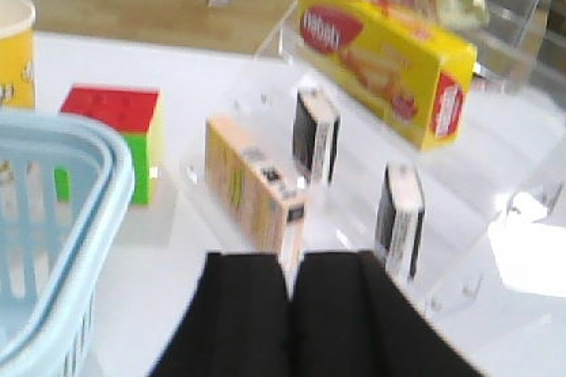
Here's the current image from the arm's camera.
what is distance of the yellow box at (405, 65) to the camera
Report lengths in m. 0.51
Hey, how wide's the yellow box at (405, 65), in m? 0.09
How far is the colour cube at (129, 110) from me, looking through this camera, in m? 0.64
